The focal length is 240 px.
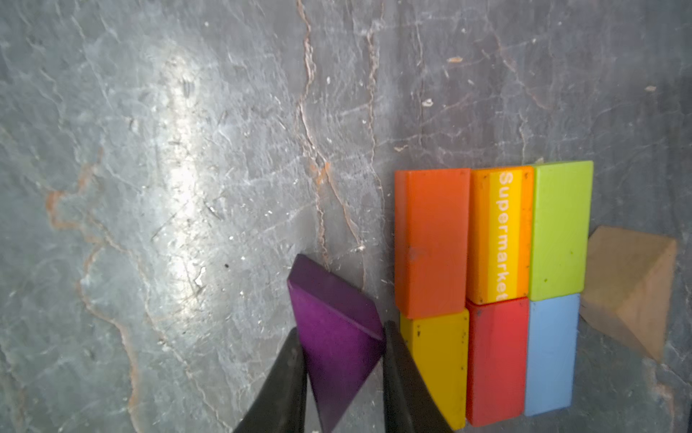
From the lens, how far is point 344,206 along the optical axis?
108 mm

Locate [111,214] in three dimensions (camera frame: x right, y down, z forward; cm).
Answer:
(-8.9, 0.2, 9.4)

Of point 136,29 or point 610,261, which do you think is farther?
point 610,261

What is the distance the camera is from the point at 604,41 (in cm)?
11.8

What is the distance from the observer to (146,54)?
0.09 m

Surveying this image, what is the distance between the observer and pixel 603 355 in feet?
0.48

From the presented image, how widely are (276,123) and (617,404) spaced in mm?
259

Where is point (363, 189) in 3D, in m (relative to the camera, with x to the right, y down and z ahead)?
(0.010, -0.008, 0.108)

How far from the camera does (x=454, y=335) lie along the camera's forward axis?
111mm

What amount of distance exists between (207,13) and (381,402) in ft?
0.59

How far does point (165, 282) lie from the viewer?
100 mm

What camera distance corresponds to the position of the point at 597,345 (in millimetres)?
146

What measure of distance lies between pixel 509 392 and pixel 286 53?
0.18m

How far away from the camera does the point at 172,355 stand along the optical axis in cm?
10.4

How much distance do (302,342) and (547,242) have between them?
0.12 metres

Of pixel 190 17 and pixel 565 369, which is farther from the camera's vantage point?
pixel 565 369

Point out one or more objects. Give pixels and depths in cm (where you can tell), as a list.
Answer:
- tan wedge (633, 289)
- purple wedge (333, 337): 8.4 cm

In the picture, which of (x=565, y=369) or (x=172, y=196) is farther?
(x=565, y=369)
